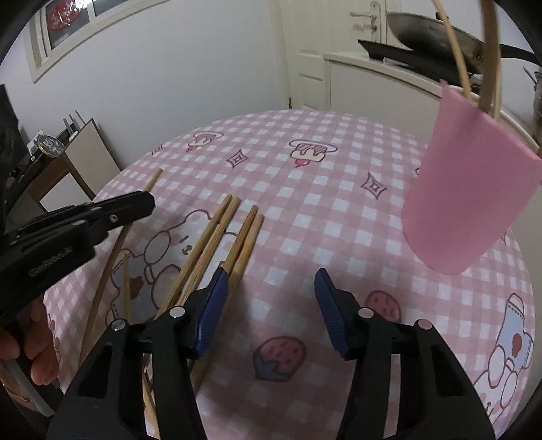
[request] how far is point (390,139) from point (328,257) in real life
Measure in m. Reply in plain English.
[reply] About 0.184 meters, straight-line.
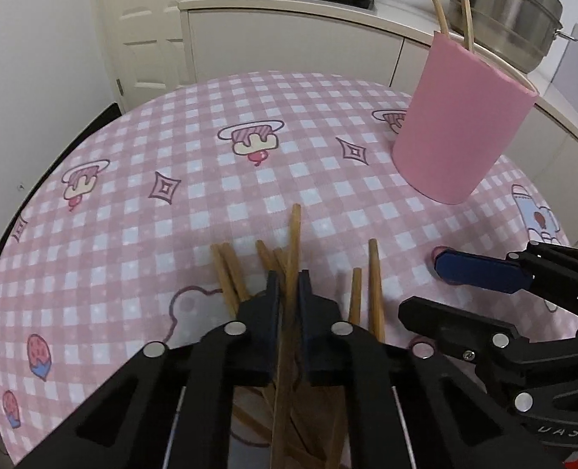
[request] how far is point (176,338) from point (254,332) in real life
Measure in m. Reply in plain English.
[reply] About 0.061 meters, straight-line.
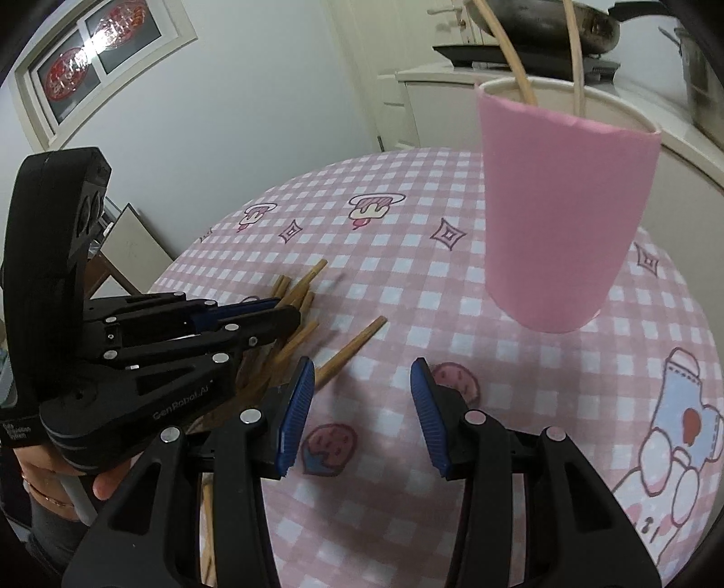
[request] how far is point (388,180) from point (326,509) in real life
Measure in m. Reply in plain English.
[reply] About 0.266 meters, straight-line.
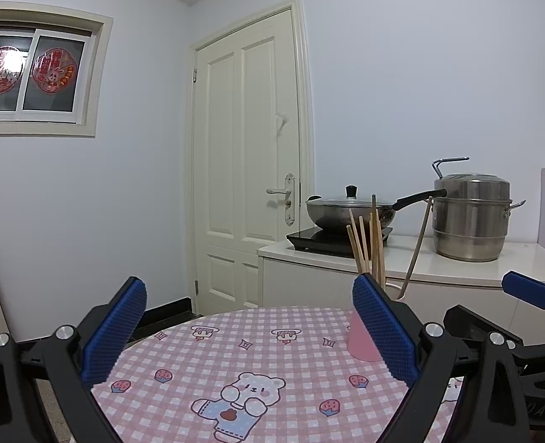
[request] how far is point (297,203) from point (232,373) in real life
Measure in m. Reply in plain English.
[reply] About 1.000 meters, straight-line.
